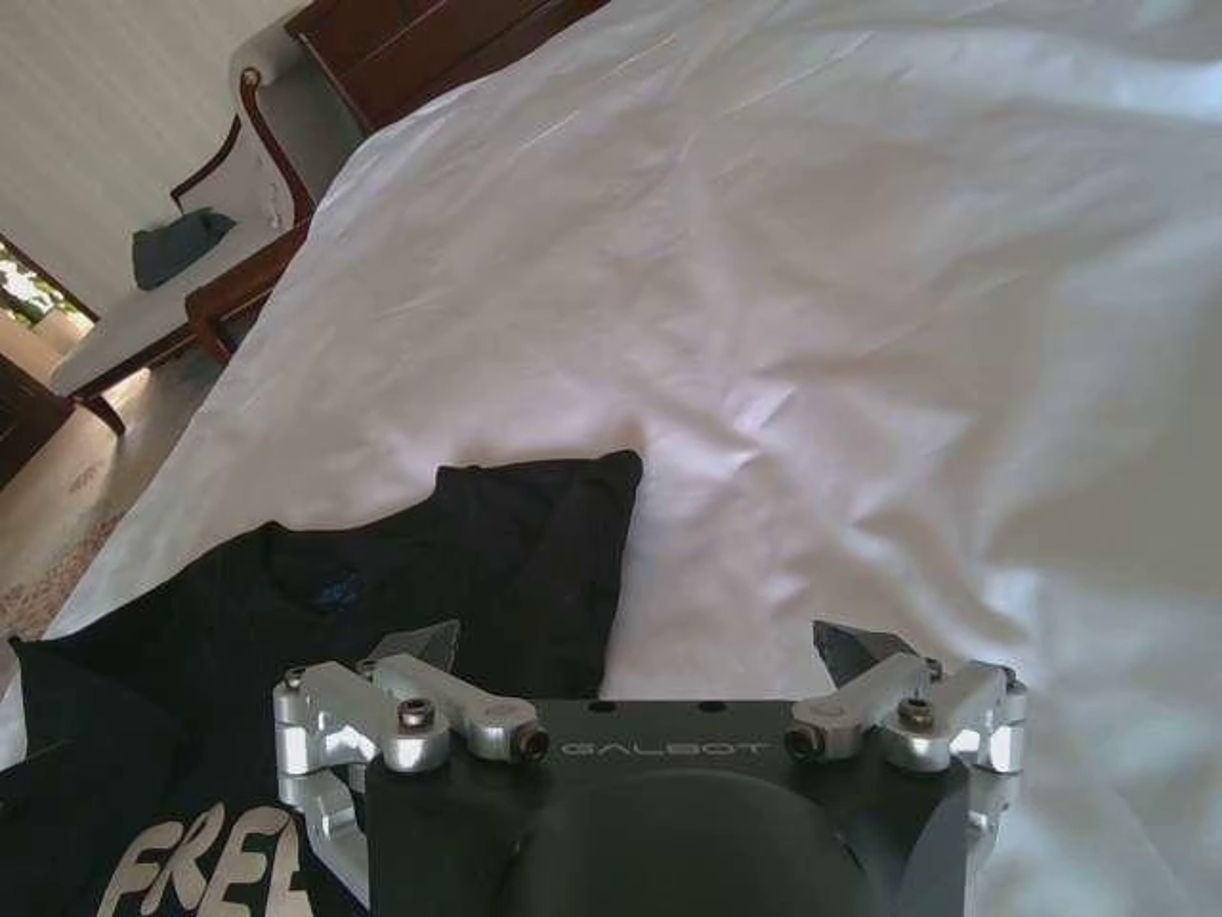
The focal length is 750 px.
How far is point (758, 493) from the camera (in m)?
0.357
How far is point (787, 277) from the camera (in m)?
0.440
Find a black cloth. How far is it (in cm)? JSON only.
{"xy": [149, 702], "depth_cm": 47.3}
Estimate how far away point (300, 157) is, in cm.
270.3
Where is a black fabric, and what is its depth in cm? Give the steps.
Pixel: (167, 249)
Edges: (134, 267), (218, 214)
Apparent span = √((218 - 134)² + (267 - 214)²) = 99 px
Physical span ≈ 44.4 cm
Distance from the camera = focal length · physical span / apparent span = 750 · 44.4 / 99 = 336.4 cm
